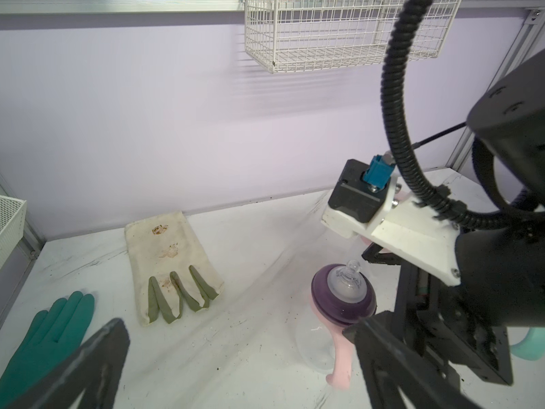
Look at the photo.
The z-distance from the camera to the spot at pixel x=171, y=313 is 14 inches.
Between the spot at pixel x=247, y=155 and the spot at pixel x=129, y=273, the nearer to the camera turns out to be the spot at pixel x=129, y=273.
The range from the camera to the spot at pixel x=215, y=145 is 20 inches.
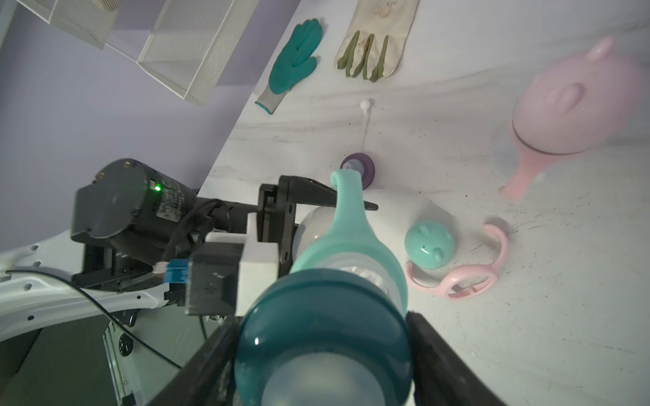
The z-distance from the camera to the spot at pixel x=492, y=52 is 14 inches.
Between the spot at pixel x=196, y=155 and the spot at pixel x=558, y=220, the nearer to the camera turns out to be the spot at pixel x=558, y=220.
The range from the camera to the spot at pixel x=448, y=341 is 13 inches.
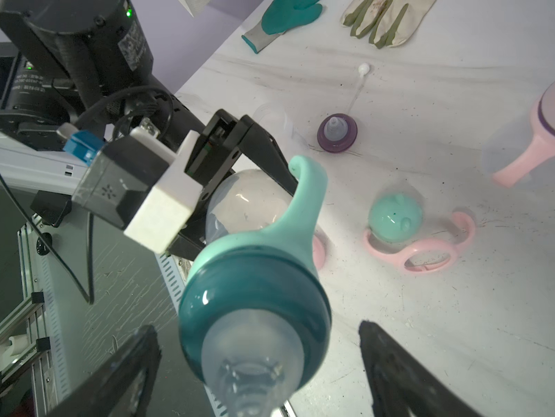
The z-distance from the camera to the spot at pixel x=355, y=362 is 14 inches.
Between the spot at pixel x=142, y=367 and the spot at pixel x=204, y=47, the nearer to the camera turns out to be the spot at pixel x=142, y=367.
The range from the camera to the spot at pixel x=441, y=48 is 16 inches.
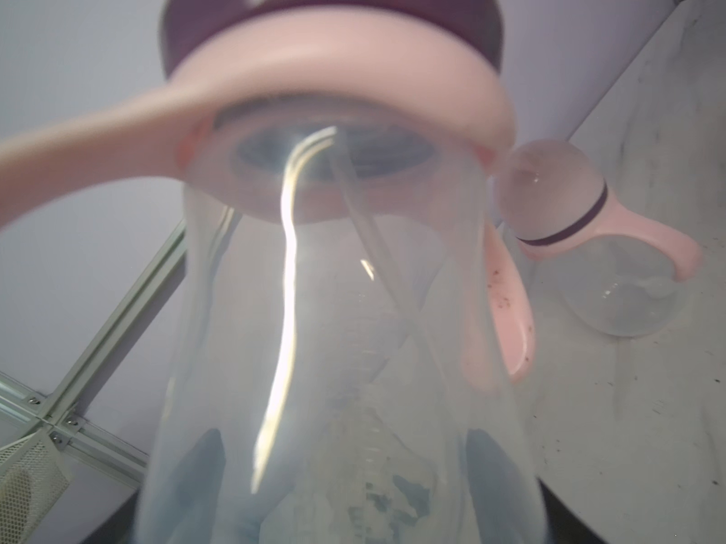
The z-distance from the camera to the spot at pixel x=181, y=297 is 19 inches.
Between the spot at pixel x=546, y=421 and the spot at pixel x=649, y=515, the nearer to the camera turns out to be the spot at pixel x=649, y=515.
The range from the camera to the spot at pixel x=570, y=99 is 22 inches.
